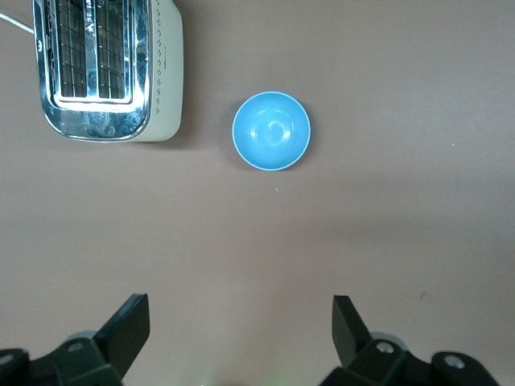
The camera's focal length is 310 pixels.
Q1. What's the camera's distance to the toaster at pixel (105, 65)?
a) 156.3cm b) 41.5cm c) 64.5cm d) 100.4cm
A1. b)

Q2. depth from camera for the blue bowl at pixel (271, 129)
a) 30.1cm b) 57.6cm
A2. b)

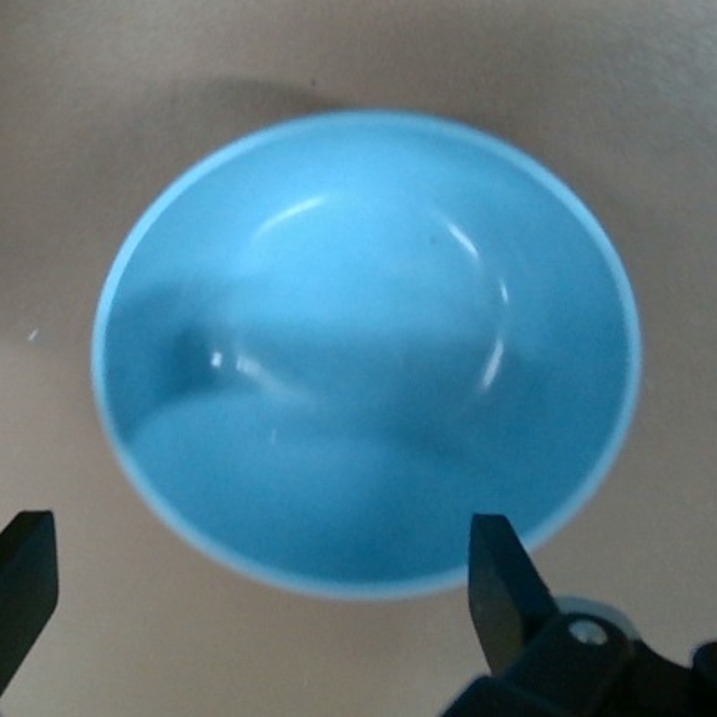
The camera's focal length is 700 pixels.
Q3. What's the camera's distance to the blue bowl at pixel (364, 353)?
a) 43.6cm b) 21.2cm c) 10.3cm
A3. b)

